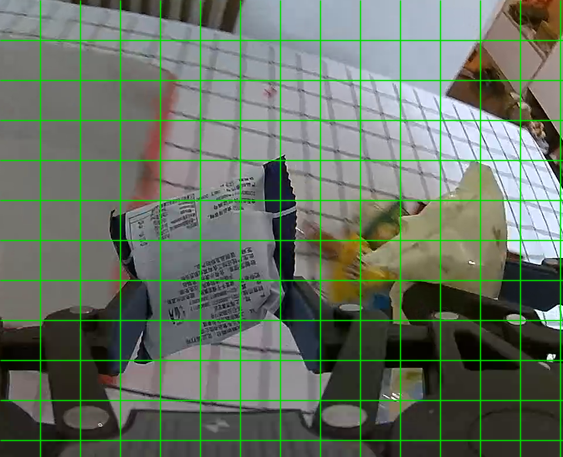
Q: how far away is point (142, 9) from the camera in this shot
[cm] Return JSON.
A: {"estimate_cm": 89.7}
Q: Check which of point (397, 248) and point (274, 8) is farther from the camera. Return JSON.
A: {"estimate": "point (274, 8)"}
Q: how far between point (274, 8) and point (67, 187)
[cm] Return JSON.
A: {"estimate_cm": 101.4}
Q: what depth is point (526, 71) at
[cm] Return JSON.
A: {"estimate_cm": 237.2}
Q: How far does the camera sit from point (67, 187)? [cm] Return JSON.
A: {"estimate_cm": 33.7}
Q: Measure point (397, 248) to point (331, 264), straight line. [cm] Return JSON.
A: {"estimate_cm": 21.2}
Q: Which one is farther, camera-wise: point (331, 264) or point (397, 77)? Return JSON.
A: {"estimate": "point (397, 77)"}
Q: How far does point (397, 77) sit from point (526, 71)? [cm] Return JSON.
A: {"estimate_cm": 163.1}
